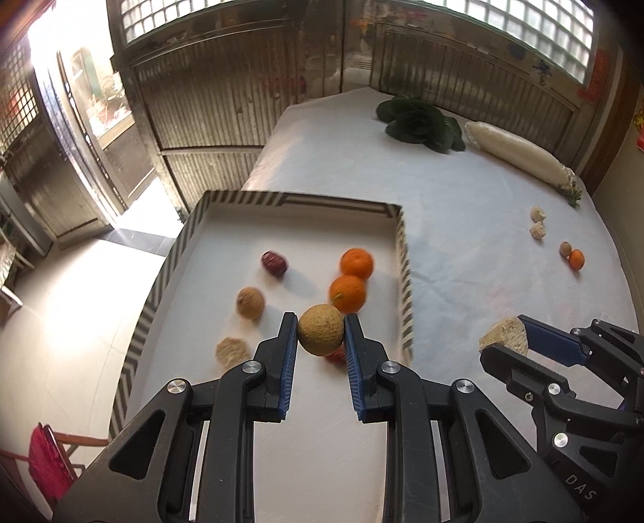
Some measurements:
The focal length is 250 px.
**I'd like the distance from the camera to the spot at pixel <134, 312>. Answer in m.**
1.021

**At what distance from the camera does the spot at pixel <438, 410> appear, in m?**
0.064

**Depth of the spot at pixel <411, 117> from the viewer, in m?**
0.377

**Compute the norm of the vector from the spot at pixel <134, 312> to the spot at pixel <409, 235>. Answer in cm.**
134.2

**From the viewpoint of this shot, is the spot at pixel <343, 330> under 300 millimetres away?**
Yes

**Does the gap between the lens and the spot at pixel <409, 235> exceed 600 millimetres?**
No

